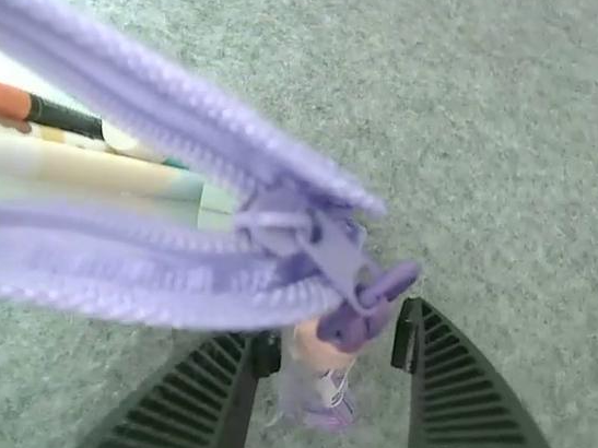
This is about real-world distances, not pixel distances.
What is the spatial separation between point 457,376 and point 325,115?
0.223 m

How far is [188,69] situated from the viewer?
310 mm

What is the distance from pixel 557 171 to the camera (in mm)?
293

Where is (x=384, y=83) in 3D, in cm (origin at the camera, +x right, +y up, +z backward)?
(5.4, 8.8, -31.2)

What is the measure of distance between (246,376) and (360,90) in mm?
236

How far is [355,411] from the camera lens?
9.20 inches

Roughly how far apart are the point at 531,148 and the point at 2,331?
12.01 inches

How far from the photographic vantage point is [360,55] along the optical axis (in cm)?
32.1

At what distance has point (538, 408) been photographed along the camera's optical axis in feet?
0.784

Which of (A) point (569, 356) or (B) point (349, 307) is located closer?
(B) point (349, 307)

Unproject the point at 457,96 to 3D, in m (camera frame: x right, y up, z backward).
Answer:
(0.099, 0.080, -0.311)

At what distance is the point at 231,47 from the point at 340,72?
0.071 meters

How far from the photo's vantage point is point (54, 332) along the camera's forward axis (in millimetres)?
244

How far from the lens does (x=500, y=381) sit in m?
0.097

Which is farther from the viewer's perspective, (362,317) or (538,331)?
(538,331)

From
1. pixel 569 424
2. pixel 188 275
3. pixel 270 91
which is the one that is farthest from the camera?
pixel 270 91

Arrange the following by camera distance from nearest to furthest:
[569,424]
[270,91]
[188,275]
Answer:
1. [188,275]
2. [569,424]
3. [270,91]

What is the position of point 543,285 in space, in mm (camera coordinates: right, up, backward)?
(131, -33, -265)

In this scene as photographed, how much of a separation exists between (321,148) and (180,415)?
0.219 m

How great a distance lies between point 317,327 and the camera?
12.0cm

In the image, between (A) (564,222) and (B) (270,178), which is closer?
(B) (270,178)

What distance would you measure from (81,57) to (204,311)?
5.3cm

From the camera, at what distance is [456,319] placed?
0.834ft
